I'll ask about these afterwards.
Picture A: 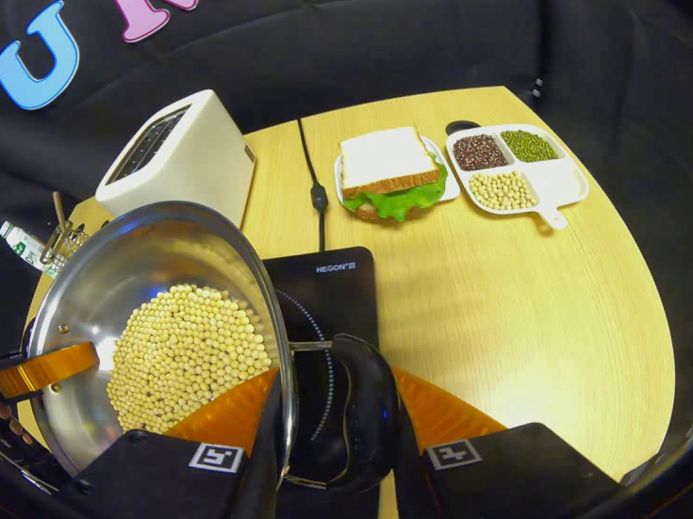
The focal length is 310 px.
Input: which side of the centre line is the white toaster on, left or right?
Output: Left
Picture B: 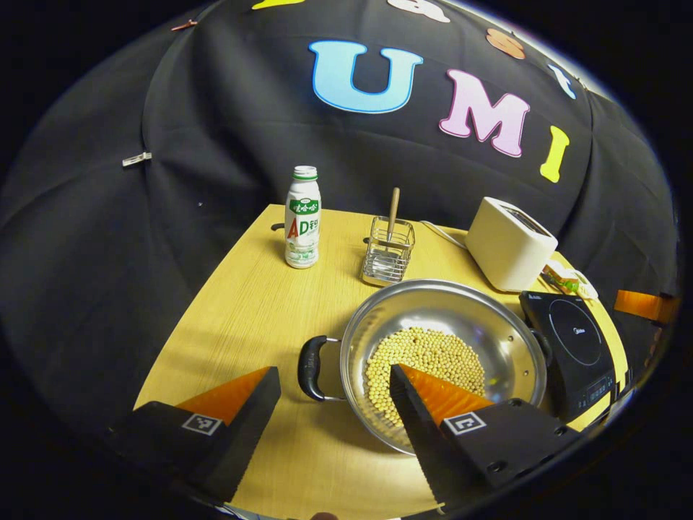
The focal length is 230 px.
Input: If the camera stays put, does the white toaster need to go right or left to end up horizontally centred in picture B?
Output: Left
